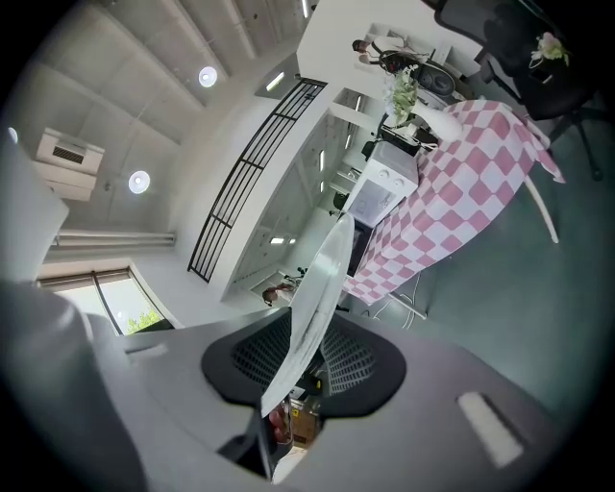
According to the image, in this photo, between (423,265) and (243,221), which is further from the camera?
(243,221)

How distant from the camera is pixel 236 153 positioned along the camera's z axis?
239.5cm

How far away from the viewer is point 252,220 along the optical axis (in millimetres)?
2436

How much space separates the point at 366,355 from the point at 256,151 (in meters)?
3.15

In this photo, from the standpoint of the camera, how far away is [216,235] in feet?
8.24

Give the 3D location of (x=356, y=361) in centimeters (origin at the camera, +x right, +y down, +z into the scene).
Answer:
(2.8, 6.9, 6.7)

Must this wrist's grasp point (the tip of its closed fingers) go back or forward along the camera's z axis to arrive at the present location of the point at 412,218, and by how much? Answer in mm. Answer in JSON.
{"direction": "forward", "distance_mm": 501}

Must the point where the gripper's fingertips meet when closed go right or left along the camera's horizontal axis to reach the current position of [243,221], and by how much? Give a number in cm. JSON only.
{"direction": "left", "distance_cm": 113.4}

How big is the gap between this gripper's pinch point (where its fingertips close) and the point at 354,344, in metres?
0.05

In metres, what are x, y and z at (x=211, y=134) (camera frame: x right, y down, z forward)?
(-2.034, -2.277, 2.312)

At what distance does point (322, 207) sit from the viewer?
4419 millimetres

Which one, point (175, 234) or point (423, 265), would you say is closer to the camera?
point (423, 265)

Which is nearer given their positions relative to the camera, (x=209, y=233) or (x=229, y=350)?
(x=229, y=350)

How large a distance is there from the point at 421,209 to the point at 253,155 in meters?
2.87

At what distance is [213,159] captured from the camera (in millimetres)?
2365

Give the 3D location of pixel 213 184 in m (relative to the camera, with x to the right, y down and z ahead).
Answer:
(-1.817, -1.111, 2.405)

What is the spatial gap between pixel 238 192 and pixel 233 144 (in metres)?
1.03

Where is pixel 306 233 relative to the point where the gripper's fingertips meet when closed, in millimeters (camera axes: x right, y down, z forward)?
(-56, -320, 4388)

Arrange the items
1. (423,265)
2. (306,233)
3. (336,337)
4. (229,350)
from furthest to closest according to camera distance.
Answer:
(306,233) > (423,265) > (336,337) > (229,350)

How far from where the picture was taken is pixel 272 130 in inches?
95.18

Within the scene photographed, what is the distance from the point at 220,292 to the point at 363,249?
274.9 cm

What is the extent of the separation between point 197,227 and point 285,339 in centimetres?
322.1

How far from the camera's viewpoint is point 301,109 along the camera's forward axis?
2.42 m

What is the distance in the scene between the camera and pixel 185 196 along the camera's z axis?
7.800 feet

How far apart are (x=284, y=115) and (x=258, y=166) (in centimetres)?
126.1

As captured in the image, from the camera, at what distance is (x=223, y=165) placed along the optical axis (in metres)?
2.39

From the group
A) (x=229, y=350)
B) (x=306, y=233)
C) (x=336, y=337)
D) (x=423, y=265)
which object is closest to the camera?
(x=229, y=350)
